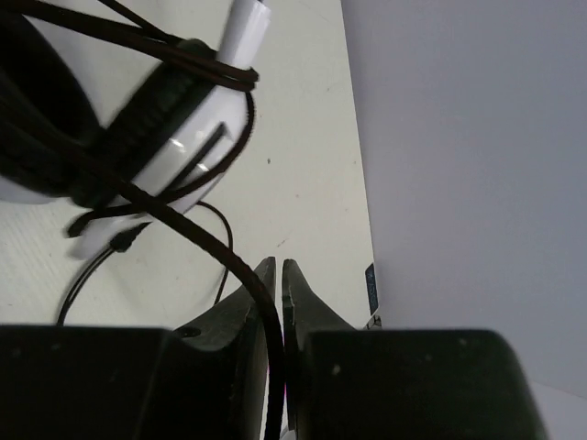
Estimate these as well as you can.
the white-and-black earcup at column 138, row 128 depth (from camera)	6.0 in
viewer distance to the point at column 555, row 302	20.9 in
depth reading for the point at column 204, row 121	6.5 in
